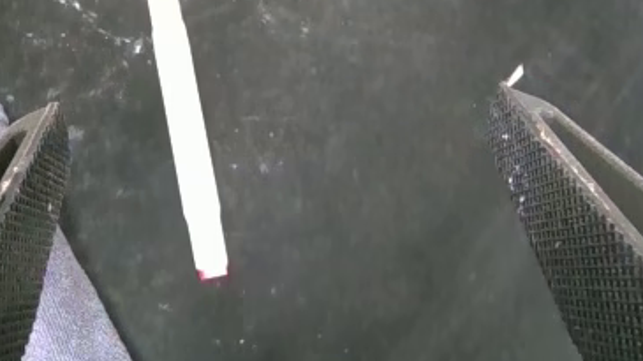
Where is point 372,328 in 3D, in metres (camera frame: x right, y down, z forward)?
(0.023, 0.071, 0.290)

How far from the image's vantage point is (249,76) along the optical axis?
0.292 meters

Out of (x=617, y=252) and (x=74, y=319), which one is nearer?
(x=617, y=252)

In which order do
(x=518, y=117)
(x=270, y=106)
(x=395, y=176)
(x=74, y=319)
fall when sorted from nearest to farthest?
(x=518, y=117) < (x=74, y=319) < (x=270, y=106) < (x=395, y=176)

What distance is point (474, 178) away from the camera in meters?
0.339

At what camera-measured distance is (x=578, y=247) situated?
99 millimetres

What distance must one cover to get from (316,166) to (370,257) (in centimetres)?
5.4

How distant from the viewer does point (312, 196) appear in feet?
0.960

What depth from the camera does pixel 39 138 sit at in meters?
0.091

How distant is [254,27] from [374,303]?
155 mm

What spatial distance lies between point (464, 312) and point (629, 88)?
0.685 ft

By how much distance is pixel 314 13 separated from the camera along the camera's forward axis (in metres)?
0.318

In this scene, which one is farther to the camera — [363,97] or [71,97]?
[363,97]

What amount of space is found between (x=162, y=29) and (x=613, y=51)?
310mm

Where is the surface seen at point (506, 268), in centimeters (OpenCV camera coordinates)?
(9.8, 4.7, 33.3)

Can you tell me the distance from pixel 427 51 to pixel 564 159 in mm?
255

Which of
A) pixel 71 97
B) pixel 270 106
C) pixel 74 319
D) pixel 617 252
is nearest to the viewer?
pixel 617 252

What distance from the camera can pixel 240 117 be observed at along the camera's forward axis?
28.5 cm

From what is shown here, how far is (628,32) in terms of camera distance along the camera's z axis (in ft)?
1.392

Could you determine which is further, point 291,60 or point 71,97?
point 291,60

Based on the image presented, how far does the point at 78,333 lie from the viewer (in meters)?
0.210

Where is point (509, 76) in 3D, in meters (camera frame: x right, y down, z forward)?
(0.114, -0.065, 0.369)

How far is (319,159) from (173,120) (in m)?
0.079
